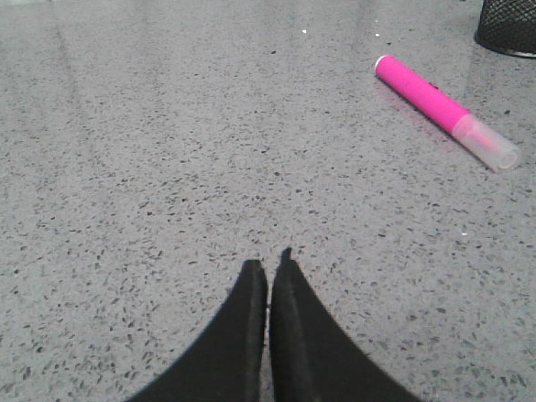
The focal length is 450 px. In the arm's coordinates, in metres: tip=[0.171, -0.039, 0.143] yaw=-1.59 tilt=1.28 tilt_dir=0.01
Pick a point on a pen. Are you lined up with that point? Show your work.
Pen: at (445, 112)
Going straight down, the gripper lands at: (278, 384)
Gap right in the image ≈ 0.098 m
Gap up in the image ≈ 0.152 m
Image right, in the arm's axes = (cos(yaw), sin(yaw)) = (cos(-1.59), sin(-1.59)) = (-0.019, -1.000)
Image up, in the arm's axes = (-sin(yaw), cos(yaw)) = (1.000, -0.019)
Move = gap right × image right + gap up × image up = 0.098 × (-0.019, -1.000) + 0.152 × (1.000, -0.019) = (0.150, -0.101) m
Goal = tip + move = (0.171, -0.039) + (0.150, -0.101) = (0.321, -0.140) m
Length of the move = √(0.150² + (-0.101)²) = 0.181 m
Lined up (within 0.02 m)? 0.181 ≥ 0.02, so no
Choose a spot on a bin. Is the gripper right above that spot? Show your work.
Bin: at (525, 9)
Going straight down, the gripper lands at: (278, 384)
Gap right in the image ≈ 0.191 m
Gap up in the image ≈ 0.271 m
Image right, in the arm's axes = (cos(yaw), sin(yaw)) = (cos(-1.59), sin(-1.59)) = (-0.019, -1.000)
Image up, in the arm's axes = (-sin(yaw), cos(yaw)) = (1.000, -0.019)
Move = gap right × image right + gap up × image up = 0.191 × (-0.019, -1.000) + 0.271 × (1.000, -0.019) = (0.267, -0.196) m
Goal = tip + move = (0.171, -0.039) + (0.267, -0.196) = (0.438, -0.235) m
Length of the move = √(0.267² + (-0.196)²) = 0.331 m
Lined up (within 0.02 m)? 0.331 ≥ 0.02, so no
